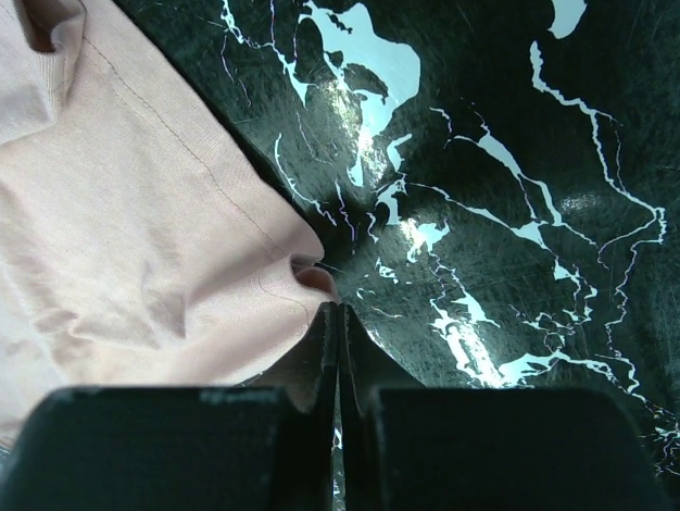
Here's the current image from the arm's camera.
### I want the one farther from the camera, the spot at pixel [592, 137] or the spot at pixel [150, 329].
the spot at pixel [150, 329]

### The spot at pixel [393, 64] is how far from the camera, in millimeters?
123 mm

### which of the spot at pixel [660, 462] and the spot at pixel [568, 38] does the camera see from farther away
the spot at pixel [660, 462]

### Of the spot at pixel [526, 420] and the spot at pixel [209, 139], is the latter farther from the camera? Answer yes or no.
yes

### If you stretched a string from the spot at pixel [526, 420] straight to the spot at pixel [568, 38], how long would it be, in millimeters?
109 mm

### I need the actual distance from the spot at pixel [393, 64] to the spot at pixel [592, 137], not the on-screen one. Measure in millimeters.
60 mm

